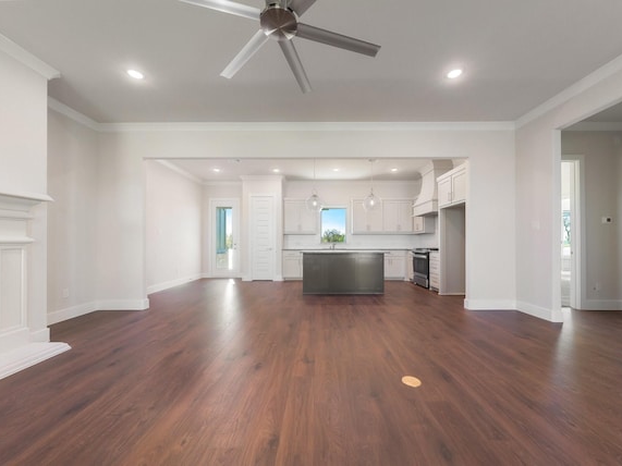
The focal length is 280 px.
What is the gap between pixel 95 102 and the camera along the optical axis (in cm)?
369

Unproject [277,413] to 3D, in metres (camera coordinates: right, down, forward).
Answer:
(-0.19, 1.05, 1.66)

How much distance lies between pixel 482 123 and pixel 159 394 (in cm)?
503

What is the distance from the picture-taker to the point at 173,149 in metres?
4.35

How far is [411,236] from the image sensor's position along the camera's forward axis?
7955 millimetres

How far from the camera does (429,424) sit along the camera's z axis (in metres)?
1.53

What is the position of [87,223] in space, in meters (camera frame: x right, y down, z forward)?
(-3.23, -0.13, 4.23)

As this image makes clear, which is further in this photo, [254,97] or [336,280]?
[336,280]

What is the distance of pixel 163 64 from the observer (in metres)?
2.89

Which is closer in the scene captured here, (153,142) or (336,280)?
(153,142)

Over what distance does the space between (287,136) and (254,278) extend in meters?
4.48

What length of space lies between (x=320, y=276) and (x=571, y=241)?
4.11 m

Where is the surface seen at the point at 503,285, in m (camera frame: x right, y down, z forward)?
(2.89, 0.79, 4.16)

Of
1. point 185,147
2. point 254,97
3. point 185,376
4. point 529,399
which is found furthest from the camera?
point 185,147

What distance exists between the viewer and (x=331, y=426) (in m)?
1.53

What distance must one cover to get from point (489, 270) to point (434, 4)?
11.6 ft

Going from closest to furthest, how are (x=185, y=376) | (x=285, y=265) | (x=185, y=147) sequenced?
(x=185, y=376)
(x=185, y=147)
(x=285, y=265)

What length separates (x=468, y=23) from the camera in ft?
7.37

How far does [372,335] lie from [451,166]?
4623 mm

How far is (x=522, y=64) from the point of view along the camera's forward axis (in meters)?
2.78

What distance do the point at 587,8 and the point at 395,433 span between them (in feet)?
10.7

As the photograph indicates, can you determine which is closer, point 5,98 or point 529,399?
point 529,399

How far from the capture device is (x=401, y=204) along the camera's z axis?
7741mm
